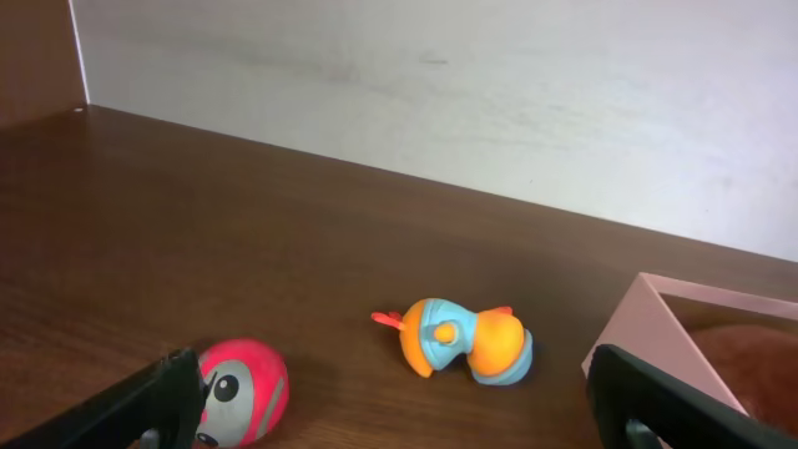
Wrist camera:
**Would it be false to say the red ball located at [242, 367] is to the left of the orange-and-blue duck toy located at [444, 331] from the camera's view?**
no

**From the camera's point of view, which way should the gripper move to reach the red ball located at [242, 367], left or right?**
left

